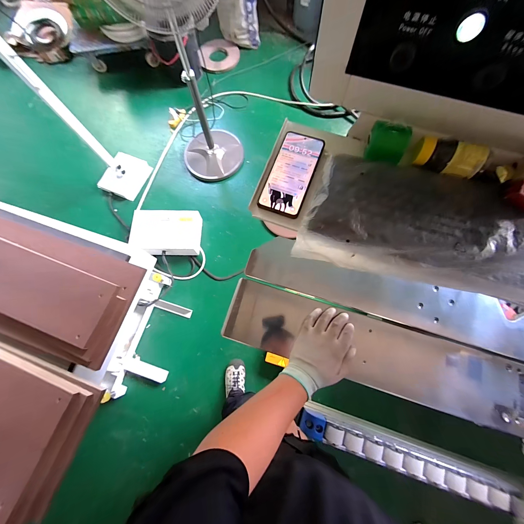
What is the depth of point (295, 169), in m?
0.412
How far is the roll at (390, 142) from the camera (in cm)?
38.4
